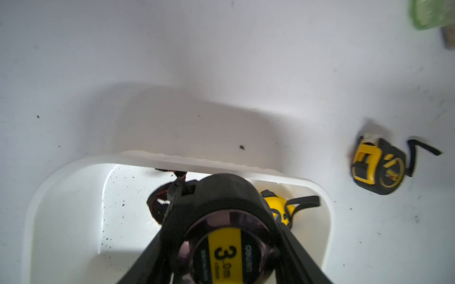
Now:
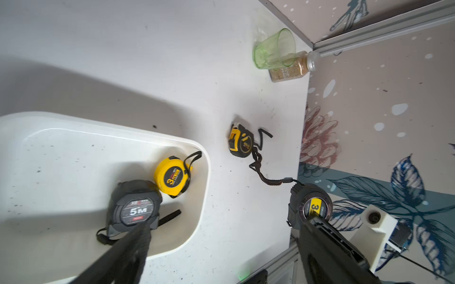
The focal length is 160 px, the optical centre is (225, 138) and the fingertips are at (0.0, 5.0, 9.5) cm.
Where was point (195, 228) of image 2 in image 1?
out of view
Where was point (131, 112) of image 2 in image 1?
[213, 130]
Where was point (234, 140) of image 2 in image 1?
[367, 165]
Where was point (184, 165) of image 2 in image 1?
[285, 208]
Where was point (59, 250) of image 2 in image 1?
out of view
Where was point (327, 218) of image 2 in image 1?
out of view
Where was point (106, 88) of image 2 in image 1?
[185, 103]
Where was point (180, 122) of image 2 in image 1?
[276, 139]
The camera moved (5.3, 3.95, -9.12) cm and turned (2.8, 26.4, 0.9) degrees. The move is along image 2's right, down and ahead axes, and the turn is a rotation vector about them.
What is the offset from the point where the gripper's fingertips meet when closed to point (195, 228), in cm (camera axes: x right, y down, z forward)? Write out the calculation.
Match in image 1: out of view, so can't triangulate
Depth by eye ≈ 26.6 cm
Right of the camera ≈ -4.9 cm
Down from the camera ≈ 14.1 cm
Offset = (right, down, depth) - fingertips = (-4.9, 14.1, 26.6) - (0.0, 5.0, 9.5) = (-4.9, 9.1, 17.1) cm
If I closed now, would that point be between the fingertips? no
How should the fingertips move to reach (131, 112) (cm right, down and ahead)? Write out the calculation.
Match in image 1: (213, 130)
Lens distortion: small
With the camera's turn undone = (213, 130) rotated by (-2.8, -26.4, -0.9) degrees = (130, 138)
Shift in y = 138 - 112 = 26 px
Pixels from centre = 138 - 138 = 0 px
Depth = (focal length × move down - pixels from centre × move ahead) / shift = (160 × 3.95 - 0 × (-9.12)) / 26 = (632 - 0) / 26 = 632 / 26 = 24.3 cm
Right of the camera ≈ -14.3 cm
Down from the camera ≈ -3.8 cm
Offset = (right, down, depth) - fingertips = (-14.3, -3.8, 24.3) - (0.0, 5.0, 9.5) = (-14.3, -8.8, 14.8) cm
If I closed now, would that point be between the fingertips? no
